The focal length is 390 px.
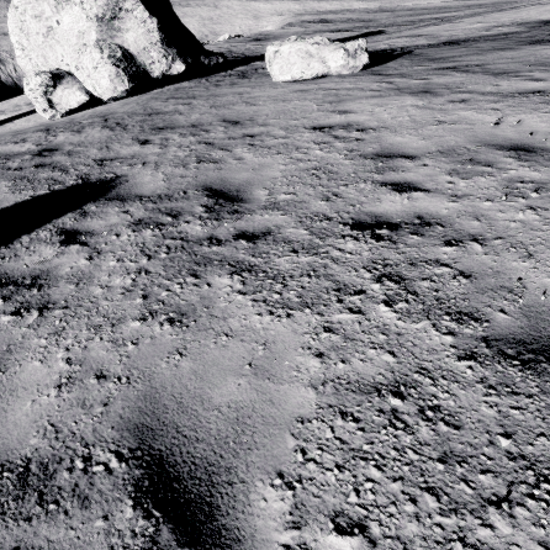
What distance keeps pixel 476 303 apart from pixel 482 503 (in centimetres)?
154

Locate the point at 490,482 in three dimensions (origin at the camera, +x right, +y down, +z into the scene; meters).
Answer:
(1.09, 1.05, 1.87)

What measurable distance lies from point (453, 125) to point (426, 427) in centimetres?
591

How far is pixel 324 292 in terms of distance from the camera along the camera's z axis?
11.1 ft

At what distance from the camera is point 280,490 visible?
81.3 inches

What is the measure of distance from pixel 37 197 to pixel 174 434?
18.2ft

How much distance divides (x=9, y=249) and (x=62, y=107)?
14.5 meters

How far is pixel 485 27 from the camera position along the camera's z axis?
17.3m

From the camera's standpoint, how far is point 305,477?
2.09m

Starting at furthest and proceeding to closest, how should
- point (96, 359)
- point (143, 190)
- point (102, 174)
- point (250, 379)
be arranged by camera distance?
point (102, 174), point (143, 190), point (96, 359), point (250, 379)

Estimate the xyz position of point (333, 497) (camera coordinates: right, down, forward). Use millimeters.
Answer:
(308, 1149, 1976)

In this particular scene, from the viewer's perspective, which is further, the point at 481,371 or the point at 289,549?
the point at 481,371

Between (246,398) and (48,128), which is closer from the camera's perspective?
(246,398)

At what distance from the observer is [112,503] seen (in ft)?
7.17

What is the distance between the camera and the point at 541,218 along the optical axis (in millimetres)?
3724

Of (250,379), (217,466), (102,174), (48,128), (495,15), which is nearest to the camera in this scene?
(217,466)

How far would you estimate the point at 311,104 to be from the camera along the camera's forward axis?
9405 mm

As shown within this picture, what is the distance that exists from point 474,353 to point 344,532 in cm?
143

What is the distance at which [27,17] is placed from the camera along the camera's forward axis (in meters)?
16.3

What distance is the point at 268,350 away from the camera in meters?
2.94

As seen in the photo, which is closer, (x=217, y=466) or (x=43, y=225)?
(x=217, y=466)

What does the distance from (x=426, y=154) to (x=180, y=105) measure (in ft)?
27.9

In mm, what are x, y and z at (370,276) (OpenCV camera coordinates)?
(865, 20, 3455)
